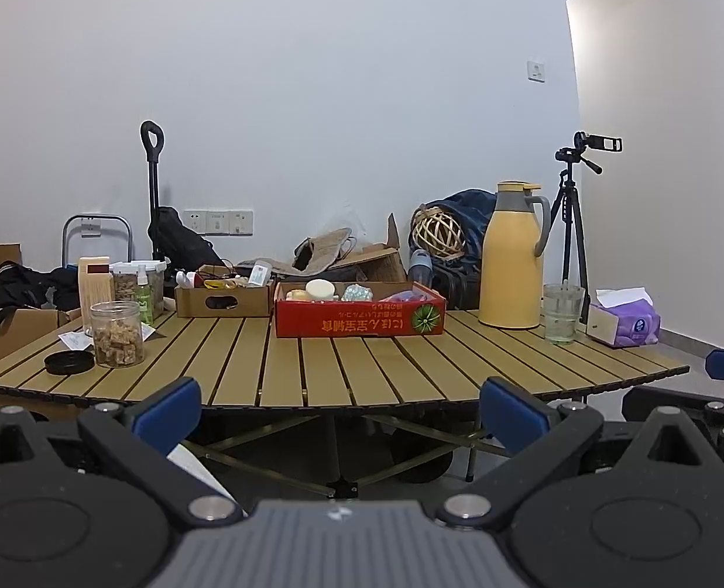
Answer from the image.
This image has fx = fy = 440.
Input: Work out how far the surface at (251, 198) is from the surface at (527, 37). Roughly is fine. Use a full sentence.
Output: A string stretched from the surface at (251, 198) to the surface at (527, 37) would measure 5 feet.
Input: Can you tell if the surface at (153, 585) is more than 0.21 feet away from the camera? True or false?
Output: False.
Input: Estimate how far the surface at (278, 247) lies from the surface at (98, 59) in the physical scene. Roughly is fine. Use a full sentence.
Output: The distance separating the surface at (98, 59) and the surface at (278, 247) is roughly 3 feet.
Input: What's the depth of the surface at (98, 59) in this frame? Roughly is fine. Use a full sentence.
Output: The camera is separated from the surface at (98, 59) by 4 feet.
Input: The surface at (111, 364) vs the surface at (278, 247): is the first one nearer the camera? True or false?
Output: True.
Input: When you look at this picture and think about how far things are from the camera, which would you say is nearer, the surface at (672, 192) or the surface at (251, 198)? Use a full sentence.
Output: Looking at the surface at (672, 192) and the surface at (251, 198), what sits nearer the lens is the surface at (251, 198).
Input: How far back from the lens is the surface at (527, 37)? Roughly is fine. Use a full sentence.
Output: From the look of it, the surface at (527, 37) is 5 feet from the camera.
